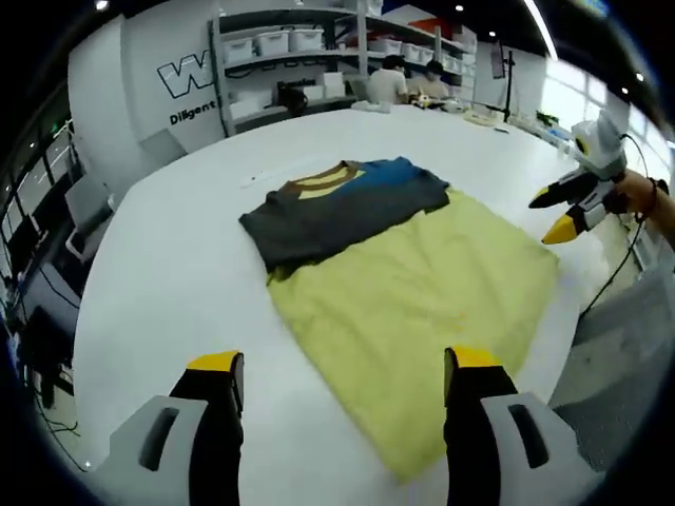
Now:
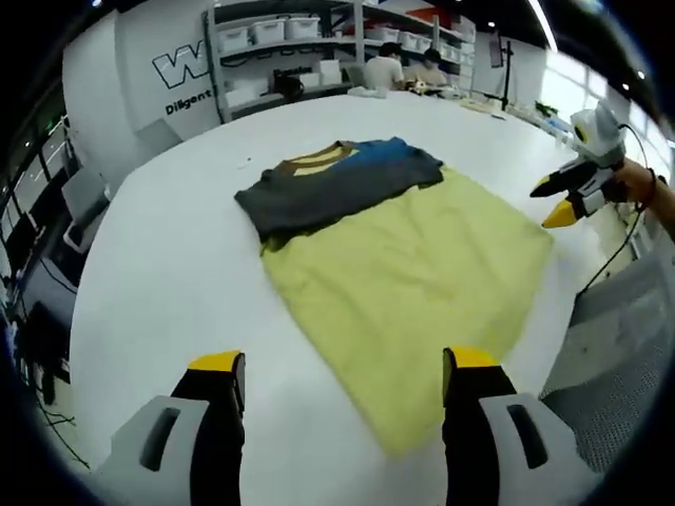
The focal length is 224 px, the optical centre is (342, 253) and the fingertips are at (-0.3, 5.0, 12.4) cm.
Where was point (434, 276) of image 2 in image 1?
[441, 305]
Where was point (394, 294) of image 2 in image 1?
[401, 325]
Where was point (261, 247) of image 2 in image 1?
[267, 276]
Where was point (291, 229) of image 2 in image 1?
[298, 258]
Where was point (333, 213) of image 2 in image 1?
[340, 241]
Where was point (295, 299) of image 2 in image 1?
[304, 333]
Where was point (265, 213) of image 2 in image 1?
[270, 240]
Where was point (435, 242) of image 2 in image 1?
[442, 272]
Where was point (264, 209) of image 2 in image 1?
[269, 235]
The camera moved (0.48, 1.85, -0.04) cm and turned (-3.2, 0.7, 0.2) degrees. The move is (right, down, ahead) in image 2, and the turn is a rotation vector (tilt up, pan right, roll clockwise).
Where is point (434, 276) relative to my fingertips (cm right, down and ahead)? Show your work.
Match in image 1: (441, 305)
Lens distortion: too large to triangulate
Depth: about 20.5 cm
Right of the camera: about 8.9 cm
Down from the camera: about 2.3 cm
Offset = (right, down, depth) - fingertips = (8.9, 2.3, 20.5) - (-0.3, 5.0, 12.4) = (9.2, -2.7, 8.1) cm
Between the fingers? no
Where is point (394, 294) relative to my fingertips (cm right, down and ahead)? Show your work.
Match in image 1: (401, 325)
Lens distortion: too large to triangulate
Depth: about 19.4 cm
Right of the camera: about 4.7 cm
Down from the camera: about 3.7 cm
Offset = (right, down, depth) - fingertips = (4.7, 3.7, 19.4) - (-0.3, 5.0, 12.4) = (5.0, -1.3, 7.0) cm
Between the fingers? no
